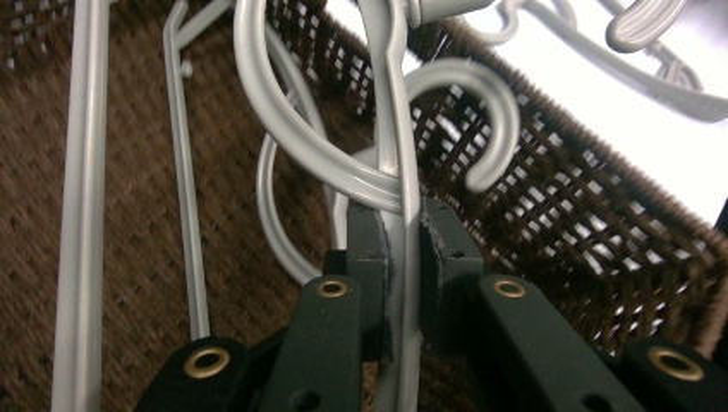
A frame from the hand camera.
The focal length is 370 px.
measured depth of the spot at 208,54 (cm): 28.5
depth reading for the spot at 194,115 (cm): 26.4
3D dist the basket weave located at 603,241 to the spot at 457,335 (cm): 16.2
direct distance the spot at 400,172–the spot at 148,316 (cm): 19.2
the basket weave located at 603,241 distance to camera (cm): 19.9
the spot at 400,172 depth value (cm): 9.9
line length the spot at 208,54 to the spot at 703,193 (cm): 43.0
